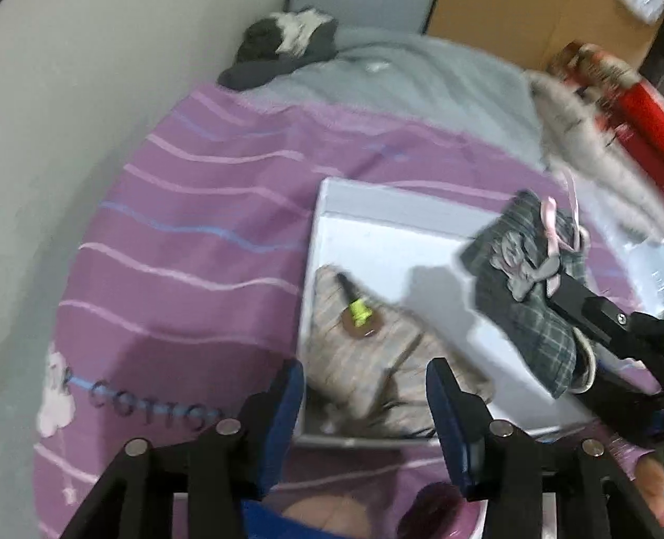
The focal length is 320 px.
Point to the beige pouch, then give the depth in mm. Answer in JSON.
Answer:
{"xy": [382, 360], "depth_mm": 162}

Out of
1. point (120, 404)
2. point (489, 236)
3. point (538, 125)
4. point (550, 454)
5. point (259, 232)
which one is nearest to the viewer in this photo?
point (550, 454)

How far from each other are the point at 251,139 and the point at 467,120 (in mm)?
444

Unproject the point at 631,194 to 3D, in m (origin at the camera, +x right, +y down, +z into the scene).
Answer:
(0.758, -0.212, 0.544)

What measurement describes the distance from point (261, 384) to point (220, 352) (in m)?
0.028

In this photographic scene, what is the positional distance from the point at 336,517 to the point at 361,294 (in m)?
0.126

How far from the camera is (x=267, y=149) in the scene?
10.59 inches

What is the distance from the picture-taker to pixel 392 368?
0.161 m

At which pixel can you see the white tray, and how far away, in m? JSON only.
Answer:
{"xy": [382, 233], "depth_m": 0.272}

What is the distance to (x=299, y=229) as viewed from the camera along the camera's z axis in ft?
0.782

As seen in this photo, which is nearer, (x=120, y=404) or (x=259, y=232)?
(x=120, y=404)

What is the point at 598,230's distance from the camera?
0.332 metres

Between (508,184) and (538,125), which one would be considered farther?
(538,125)

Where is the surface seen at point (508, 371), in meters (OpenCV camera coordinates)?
(0.135, 0.078, 0.213)

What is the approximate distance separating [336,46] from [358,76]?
0.251 meters

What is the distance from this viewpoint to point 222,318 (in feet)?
0.589

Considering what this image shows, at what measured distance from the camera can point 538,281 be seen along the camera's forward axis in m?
0.136

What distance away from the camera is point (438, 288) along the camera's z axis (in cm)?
25.0

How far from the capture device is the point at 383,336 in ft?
0.564
